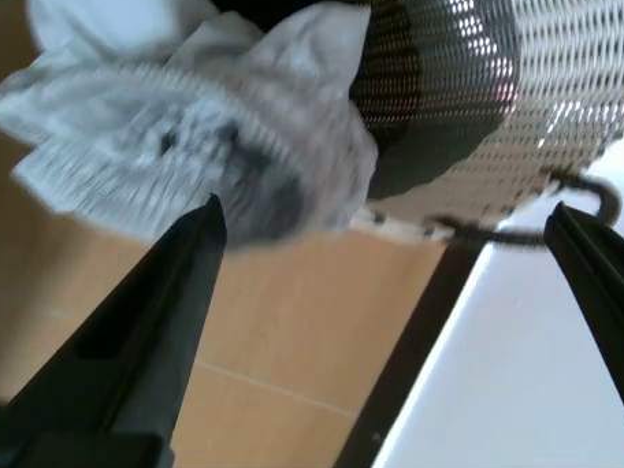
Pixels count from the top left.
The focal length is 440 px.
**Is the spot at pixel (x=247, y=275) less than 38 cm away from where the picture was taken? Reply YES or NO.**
NO.

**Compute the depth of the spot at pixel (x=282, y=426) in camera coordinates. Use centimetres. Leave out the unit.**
83.0

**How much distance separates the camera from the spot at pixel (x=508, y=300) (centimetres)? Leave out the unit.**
79.6

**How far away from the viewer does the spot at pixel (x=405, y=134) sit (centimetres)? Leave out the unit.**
66.1

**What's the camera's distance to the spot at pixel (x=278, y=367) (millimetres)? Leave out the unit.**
792

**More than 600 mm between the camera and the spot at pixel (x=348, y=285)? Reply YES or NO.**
YES.

